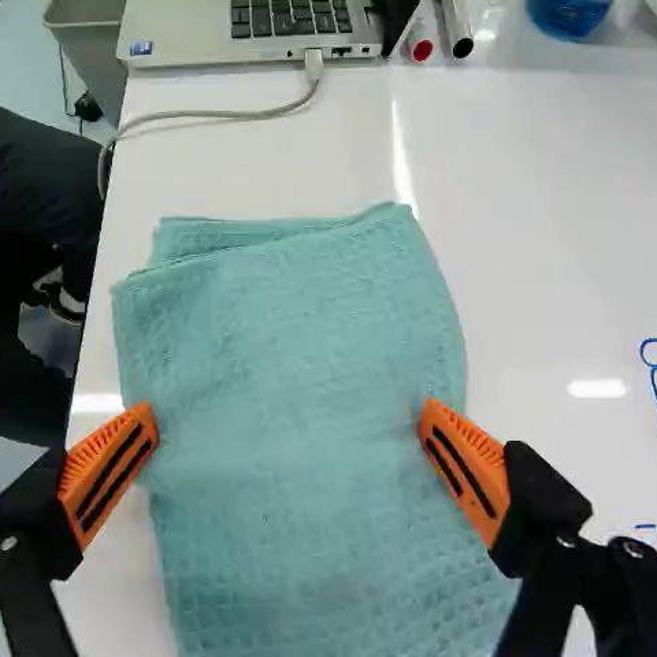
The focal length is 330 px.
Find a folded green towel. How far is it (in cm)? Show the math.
Position in the image: (299, 342)
Edge pixels: (140, 478), (462, 407)
Apparent span = √((462 - 140)² + (478 - 407)²) = 330 px
Real span ≈ 16.5 cm
Distance from the camera = focal length · real span / apparent span = 330 · 16.5 / 330 = 16.5 cm
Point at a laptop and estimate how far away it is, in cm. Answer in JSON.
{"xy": [258, 29], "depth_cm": 27.6}
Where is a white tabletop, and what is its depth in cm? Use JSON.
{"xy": [557, 205], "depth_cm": 22.7}
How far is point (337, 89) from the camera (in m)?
0.265
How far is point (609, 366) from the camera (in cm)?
18.9
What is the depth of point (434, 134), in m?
0.249
